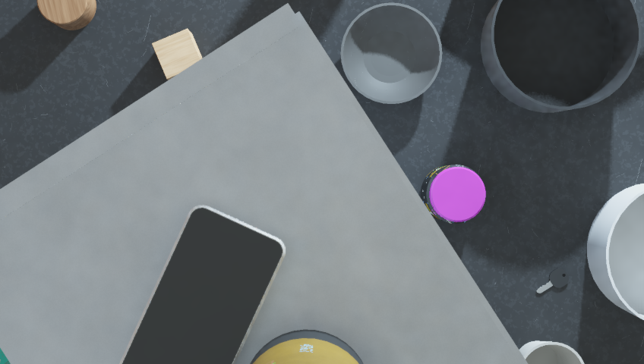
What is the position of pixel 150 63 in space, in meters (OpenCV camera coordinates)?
(-0.209, -0.145, 1.271)

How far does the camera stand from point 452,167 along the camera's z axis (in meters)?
1.191

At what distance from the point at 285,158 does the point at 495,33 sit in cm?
62.6

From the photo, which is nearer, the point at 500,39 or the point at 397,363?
the point at 397,363

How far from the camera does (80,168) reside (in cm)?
71.2

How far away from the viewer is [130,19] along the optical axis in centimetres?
127.1

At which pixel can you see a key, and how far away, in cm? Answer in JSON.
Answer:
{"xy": [555, 280], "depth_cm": 126.8}

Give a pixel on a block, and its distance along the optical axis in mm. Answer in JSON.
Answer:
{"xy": [177, 52], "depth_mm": 1226}

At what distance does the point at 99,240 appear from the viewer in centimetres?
71.2

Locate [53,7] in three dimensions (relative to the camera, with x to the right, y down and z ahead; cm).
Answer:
(-31.5, -20.5, 122.1)

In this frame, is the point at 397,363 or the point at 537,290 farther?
the point at 537,290

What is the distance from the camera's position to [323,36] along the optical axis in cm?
127.1

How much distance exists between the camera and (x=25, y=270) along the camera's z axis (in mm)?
712

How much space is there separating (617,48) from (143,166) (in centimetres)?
73.6

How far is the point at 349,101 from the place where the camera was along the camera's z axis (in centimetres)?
71.2

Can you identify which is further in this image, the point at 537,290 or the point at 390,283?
the point at 537,290

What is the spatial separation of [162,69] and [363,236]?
0.583 m

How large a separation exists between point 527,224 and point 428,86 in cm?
21.0

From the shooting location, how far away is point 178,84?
0.711 m
